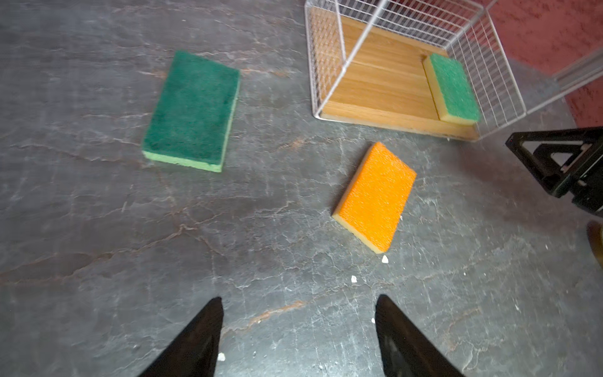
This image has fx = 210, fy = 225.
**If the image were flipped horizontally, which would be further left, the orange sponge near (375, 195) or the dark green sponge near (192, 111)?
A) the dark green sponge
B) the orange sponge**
B

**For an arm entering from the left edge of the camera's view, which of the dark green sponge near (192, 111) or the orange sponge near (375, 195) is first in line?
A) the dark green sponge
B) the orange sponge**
A

